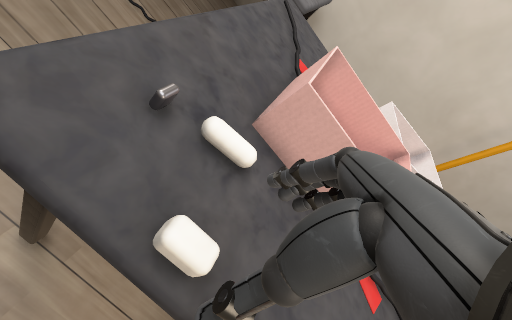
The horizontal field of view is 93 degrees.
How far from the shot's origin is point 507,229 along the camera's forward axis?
87.46 inches

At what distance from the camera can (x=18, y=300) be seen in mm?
640

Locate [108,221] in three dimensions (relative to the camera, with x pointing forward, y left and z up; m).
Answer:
(0.216, 0.131, -0.055)

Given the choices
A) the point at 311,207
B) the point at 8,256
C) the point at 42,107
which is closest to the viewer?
the point at 311,207

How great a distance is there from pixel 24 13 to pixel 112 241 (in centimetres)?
120.9

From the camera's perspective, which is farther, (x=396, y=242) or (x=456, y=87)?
(x=456, y=87)

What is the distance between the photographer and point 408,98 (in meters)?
1.96

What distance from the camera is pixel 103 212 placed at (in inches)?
8.52

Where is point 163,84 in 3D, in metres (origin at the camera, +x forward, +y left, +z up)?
(0.316, 0.120, 0.098)

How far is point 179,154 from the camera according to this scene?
0.957ft

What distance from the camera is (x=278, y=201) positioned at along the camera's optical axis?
378mm

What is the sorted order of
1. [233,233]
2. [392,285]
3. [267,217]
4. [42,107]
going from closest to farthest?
[392,285], [42,107], [233,233], [267,217]

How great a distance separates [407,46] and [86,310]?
7.588 feet

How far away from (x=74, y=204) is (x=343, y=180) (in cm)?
21.9

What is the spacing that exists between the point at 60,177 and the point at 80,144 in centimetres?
3.5

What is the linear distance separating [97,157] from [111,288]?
2.478 ft

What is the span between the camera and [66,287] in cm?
71.0

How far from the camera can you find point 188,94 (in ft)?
1.11

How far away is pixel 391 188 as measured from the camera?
0.08 metres

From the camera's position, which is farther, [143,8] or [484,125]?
[484,125]

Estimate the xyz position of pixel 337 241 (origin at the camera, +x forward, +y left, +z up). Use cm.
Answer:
(7.3, -2.5, -2.5)

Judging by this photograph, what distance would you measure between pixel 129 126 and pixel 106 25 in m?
1.21

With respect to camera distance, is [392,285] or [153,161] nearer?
[392,285]
